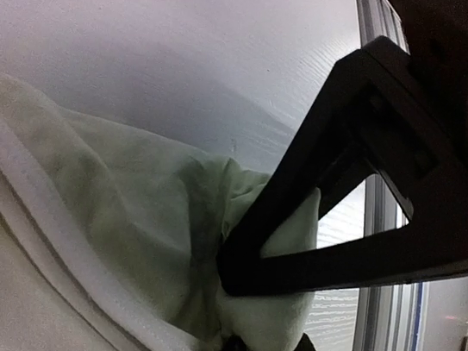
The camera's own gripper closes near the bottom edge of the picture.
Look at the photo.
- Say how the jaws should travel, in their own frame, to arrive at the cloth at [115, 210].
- 0.044 m left, 0.050 m up, 0.008 m forward.
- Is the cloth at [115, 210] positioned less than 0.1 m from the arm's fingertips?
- Yes.
